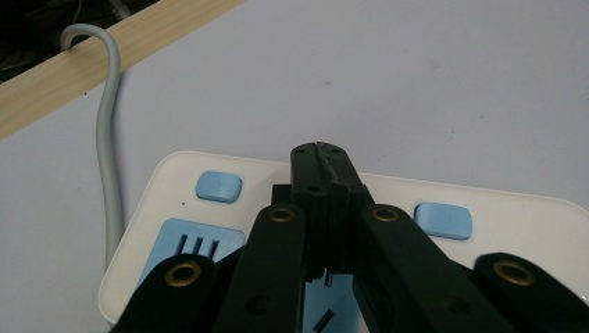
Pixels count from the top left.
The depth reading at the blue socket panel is 110 mm.
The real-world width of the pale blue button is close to 11 mm.
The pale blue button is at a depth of 120 mm.
